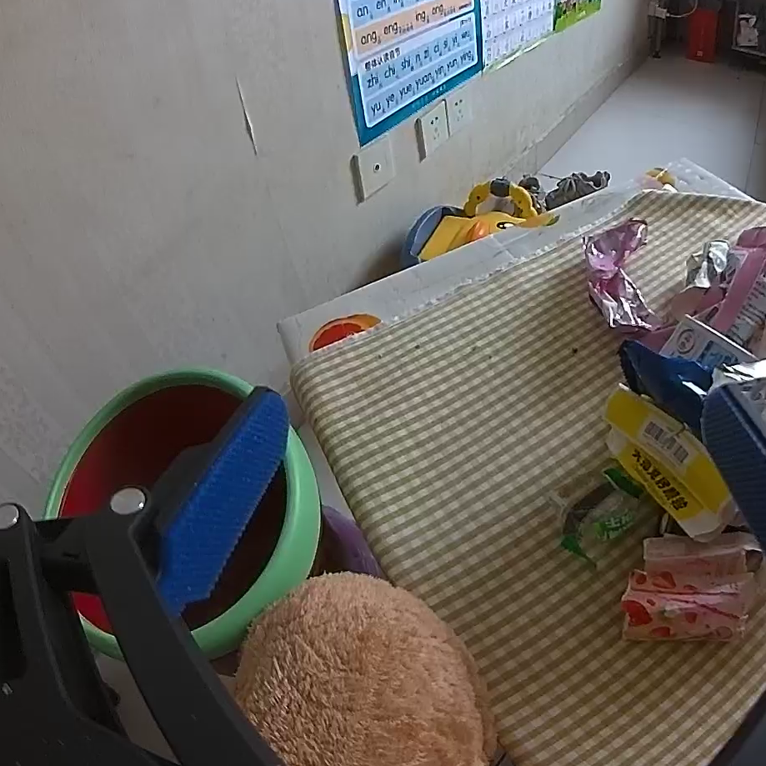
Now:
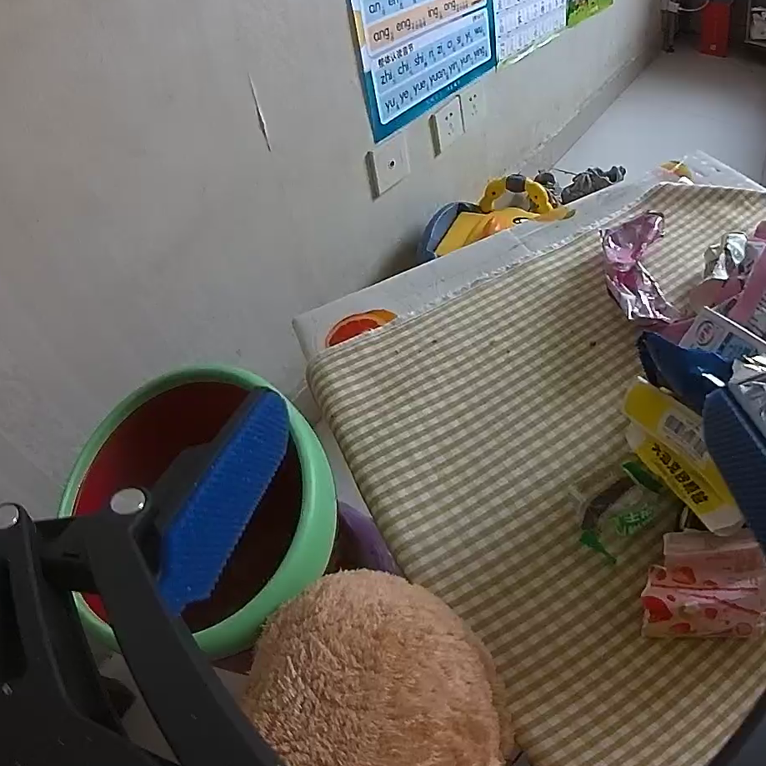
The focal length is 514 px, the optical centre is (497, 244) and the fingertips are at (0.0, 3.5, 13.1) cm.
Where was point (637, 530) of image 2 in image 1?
[617, 536]
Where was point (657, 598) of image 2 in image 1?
[637, 603]
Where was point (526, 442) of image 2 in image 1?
[508, 447]
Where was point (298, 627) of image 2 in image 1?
[284, 629]
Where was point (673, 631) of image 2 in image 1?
[653, 634]
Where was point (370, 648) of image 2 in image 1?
[355, 650]
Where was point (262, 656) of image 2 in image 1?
[248, 658]
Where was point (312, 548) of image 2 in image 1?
[297, 550]
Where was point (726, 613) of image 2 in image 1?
[706, 616]
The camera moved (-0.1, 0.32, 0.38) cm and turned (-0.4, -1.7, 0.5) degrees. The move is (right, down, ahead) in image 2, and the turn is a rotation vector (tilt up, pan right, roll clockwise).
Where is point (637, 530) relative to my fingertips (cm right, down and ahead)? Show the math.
Match in image 1: (617, 536)
Lens distortion: too large to triangulate
Depth by eye ≈ 28.1 cm
Right of the camera ≈ 8.9 cm
Down from the camera ≈ 18.2 cm
From the fingertips = (right, down, depth) - fingertips = (8.9, 18.2, 28.1) - (0.0, 3.5, 13.1) = (8.9, 14.7, 15.0) cm
If I closed now, would that point be between the fingertips? no
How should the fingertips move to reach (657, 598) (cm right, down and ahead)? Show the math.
Match in image 1: (637, 603)
Lens distortion: too large to triangulate
Depth by eye ≈ 22.3 cm
Right of the camera ≈ 8.8 cm
Down from the camera ≈ 19.5 cm
From the fingertips = (right, down, depth) - fingertips = (8.8, 19.5, 22.3) - (0.0, 3.5, 13.1) = (8.8, 16.0, 9.2) cm
If I closed now, would that point be between the fingertips? no
